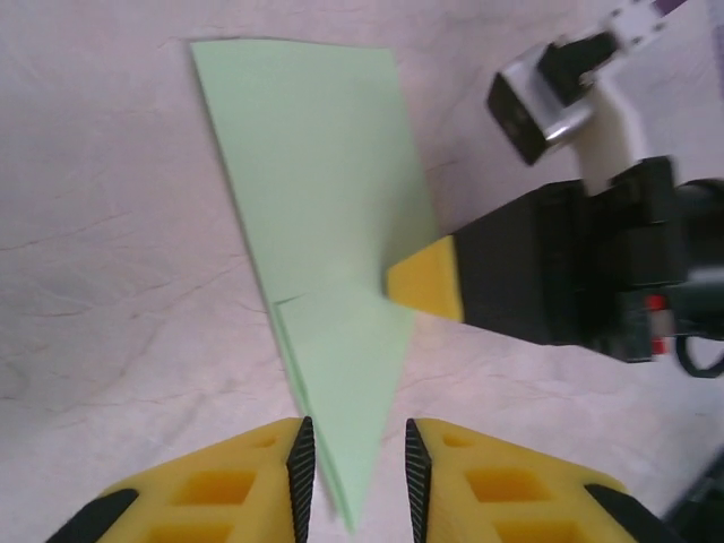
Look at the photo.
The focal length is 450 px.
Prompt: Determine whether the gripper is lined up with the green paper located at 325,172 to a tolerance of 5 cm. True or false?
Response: True

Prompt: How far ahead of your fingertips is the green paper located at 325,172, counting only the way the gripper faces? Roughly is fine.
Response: 12 cm

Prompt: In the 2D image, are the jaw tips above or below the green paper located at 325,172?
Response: Below

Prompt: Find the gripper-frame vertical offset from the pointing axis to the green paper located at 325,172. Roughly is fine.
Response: 3 cm up

